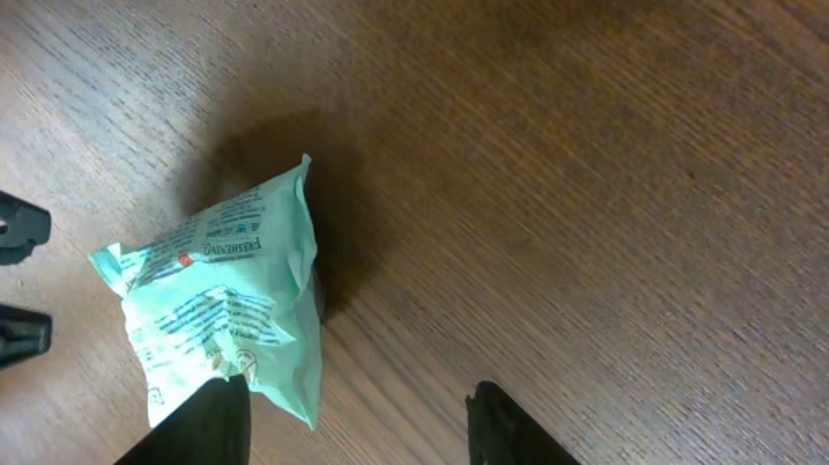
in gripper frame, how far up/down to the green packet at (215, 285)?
Down: 2.3 centimetres.
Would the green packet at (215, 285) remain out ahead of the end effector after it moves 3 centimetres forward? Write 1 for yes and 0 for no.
1
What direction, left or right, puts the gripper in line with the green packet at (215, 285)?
Left.
